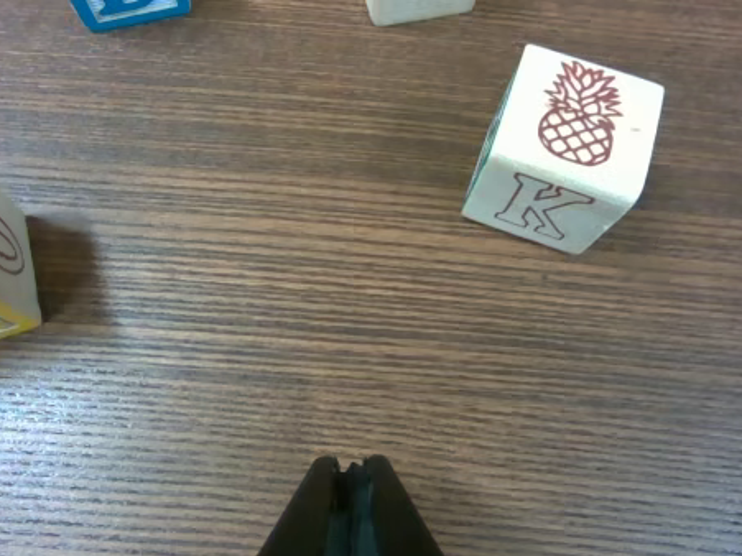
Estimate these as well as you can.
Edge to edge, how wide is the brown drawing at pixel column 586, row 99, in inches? ~0.5 in
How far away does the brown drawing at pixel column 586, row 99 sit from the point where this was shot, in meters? ~0.108 m
